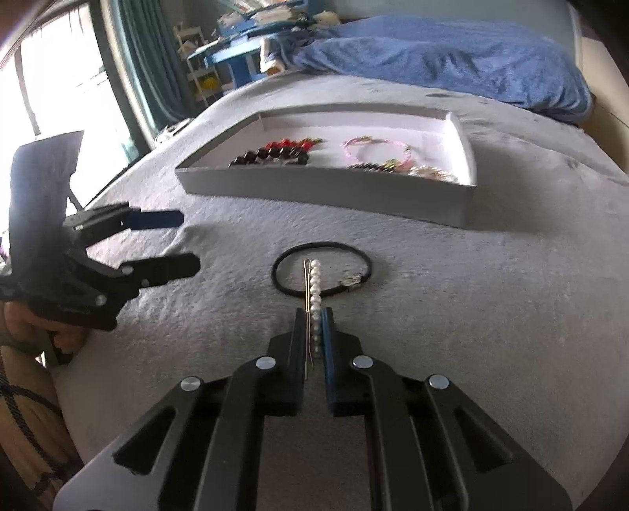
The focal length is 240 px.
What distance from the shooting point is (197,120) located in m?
0.54

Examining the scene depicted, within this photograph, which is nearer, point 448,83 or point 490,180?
point 490,180

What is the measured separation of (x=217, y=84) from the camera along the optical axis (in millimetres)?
1674

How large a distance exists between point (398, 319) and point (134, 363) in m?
0.17

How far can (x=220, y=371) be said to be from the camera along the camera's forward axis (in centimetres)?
11.4

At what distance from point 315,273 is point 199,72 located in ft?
7.76

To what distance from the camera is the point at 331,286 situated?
0.463 ft

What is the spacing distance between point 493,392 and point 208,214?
10.25 inches

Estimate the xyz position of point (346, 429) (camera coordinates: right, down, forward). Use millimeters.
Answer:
(15, 76, 87)

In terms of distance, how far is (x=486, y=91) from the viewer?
0.51 m

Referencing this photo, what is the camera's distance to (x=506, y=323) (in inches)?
3.98

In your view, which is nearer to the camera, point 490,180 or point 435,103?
point 490,180

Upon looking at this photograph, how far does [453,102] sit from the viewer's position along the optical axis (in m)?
0.40

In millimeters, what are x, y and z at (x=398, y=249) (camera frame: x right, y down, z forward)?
(57, -6, 152)

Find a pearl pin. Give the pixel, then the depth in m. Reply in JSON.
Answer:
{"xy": [314, 282], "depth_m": 0.136}

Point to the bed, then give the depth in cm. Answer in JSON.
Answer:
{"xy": [510, 315], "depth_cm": 10.3}

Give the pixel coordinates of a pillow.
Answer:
(453, 59)

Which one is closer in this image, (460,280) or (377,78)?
(460,280)

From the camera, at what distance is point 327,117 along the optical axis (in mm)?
307

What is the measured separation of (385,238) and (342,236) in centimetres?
3.0

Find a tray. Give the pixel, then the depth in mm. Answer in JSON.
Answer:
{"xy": [463, 204], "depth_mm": 138}

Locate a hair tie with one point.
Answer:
(282, 285)
